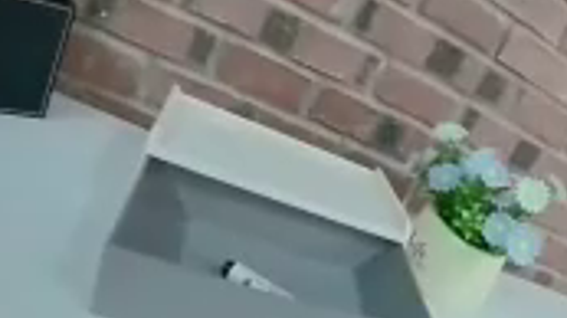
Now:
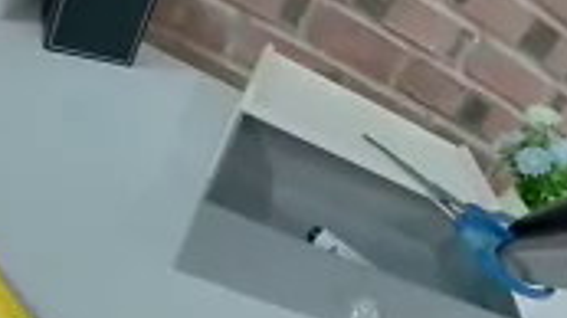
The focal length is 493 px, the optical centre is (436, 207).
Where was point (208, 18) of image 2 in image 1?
[117, 64]
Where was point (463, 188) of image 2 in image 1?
[377, 211]
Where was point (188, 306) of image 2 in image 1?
out of view
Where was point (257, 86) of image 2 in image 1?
[163, 129]
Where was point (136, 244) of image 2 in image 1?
[51, 292]
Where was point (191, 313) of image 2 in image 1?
out of view
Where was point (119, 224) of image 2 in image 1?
[34, 274]
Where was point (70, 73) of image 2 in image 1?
out of view
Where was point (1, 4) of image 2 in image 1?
out of view
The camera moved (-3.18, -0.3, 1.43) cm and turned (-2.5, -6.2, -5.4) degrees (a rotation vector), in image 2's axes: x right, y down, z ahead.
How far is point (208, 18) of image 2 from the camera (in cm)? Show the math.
Match in image 1: (117, 64)
Lens distortion: too large to triangulate
Depth by eye ≈ 50.3 cm
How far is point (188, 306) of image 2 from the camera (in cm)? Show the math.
Match in image 1: out of view, so can't triangulate
Depth by eye ≈ 26.6 cm
